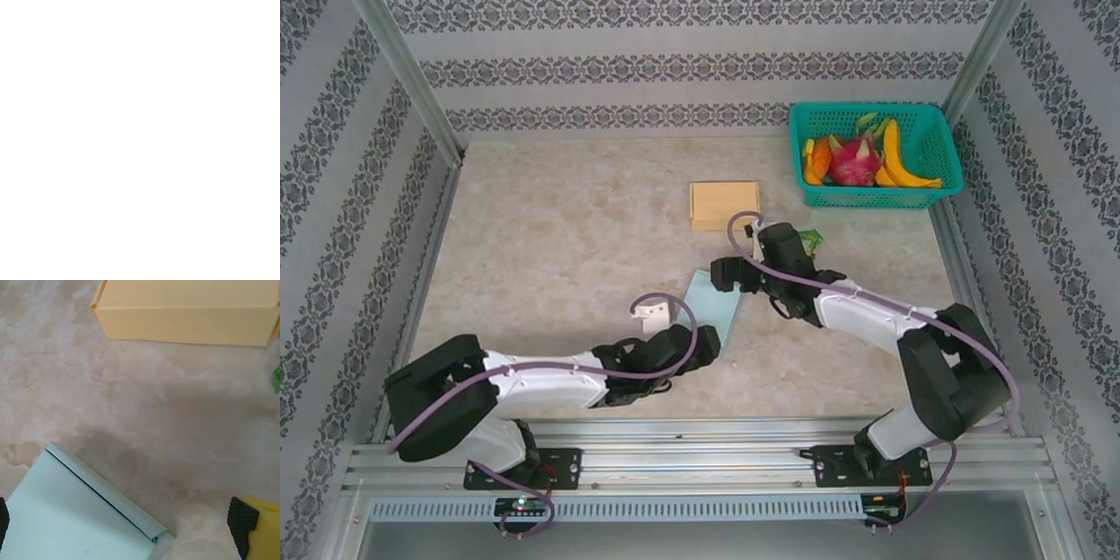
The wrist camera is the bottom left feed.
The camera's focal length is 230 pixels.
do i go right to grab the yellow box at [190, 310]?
yes
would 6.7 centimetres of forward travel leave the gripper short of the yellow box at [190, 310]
yes
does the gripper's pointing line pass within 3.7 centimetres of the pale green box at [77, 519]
no
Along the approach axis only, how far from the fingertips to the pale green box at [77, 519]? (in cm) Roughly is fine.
4 centimetres.
